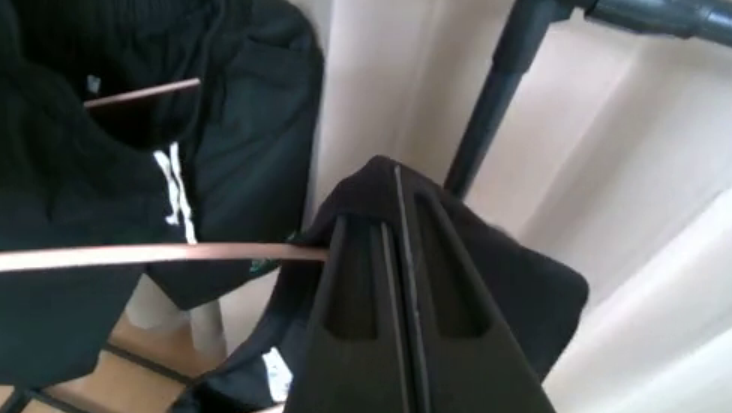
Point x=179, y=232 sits 56.3 cm from the camera.
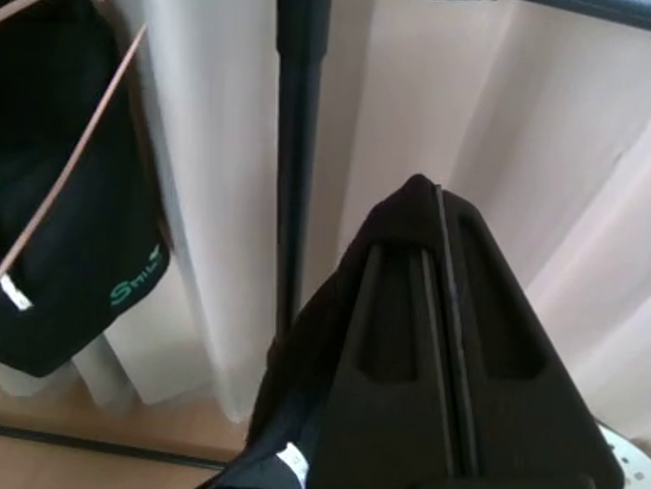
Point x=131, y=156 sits 57.2 cm from the camera.
